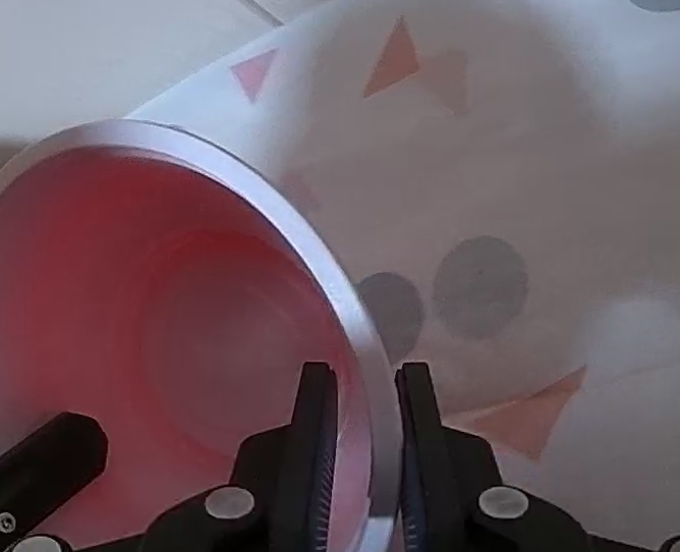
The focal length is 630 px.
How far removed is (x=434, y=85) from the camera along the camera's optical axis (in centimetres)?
19.2

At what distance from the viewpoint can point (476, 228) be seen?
0.174 m

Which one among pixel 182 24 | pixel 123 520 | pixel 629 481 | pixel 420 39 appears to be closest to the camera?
pixel 629 481

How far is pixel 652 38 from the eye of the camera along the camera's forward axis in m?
0.151

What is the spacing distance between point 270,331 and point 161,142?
0.076m

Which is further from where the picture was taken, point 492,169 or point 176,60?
point 176,60

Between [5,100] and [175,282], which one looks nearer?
[175,282]

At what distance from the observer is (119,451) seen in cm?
17.2

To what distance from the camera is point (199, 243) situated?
0.561 feet

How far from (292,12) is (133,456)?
17.9 cm

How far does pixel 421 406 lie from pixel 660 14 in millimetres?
130

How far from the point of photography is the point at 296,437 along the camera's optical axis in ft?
0.335

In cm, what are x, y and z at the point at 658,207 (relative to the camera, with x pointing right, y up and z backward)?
(8.0, 1.6, -14.2)

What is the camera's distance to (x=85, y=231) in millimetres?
154

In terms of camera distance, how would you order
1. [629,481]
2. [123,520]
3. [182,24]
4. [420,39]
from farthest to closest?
[182,24] > [420,39] > [123,520] > [629,481]

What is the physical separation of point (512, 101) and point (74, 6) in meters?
0.180

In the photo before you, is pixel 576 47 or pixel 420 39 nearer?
pixel 576 47

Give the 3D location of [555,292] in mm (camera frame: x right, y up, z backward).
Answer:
(56, -5, -156)

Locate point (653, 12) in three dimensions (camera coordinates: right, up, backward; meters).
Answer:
(0.090, 0.074, -0.151)

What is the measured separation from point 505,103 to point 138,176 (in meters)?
0.106

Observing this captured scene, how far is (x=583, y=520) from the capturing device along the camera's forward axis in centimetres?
13.6

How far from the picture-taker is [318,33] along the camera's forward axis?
229 mm
